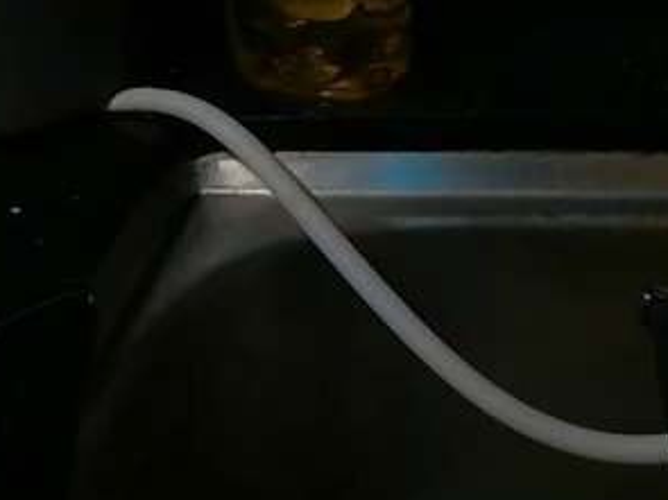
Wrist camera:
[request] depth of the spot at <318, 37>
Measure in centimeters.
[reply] Looks like 40.1 cm.
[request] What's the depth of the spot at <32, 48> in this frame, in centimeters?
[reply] Estimated at 37.4 cm.
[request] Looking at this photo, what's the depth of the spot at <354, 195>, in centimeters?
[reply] 38.1 cm from the camera.
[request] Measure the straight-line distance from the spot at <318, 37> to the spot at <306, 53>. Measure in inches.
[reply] That's roughly 0.4 in.
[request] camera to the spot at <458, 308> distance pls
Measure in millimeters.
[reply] About 389 mm.
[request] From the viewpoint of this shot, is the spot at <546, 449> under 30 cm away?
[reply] no
